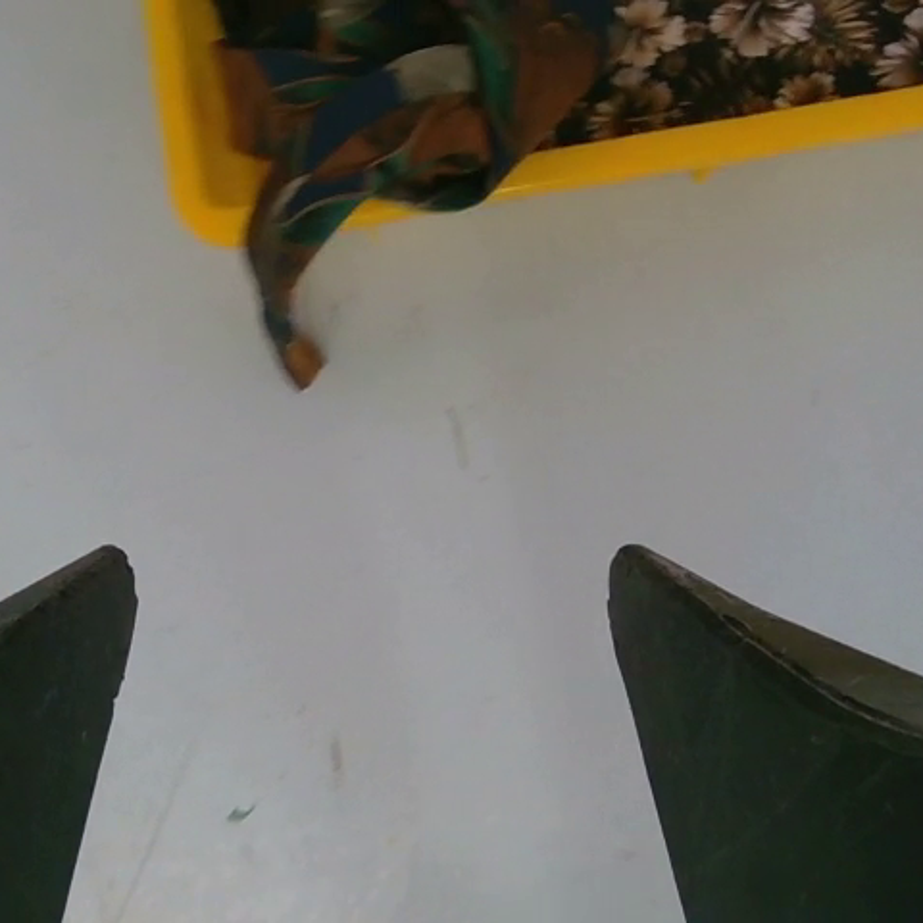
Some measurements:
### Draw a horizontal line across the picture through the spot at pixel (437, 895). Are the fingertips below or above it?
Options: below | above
above

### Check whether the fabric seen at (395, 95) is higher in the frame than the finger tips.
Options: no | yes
yes

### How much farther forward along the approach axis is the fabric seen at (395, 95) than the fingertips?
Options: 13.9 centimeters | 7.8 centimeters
13.9 centimeters

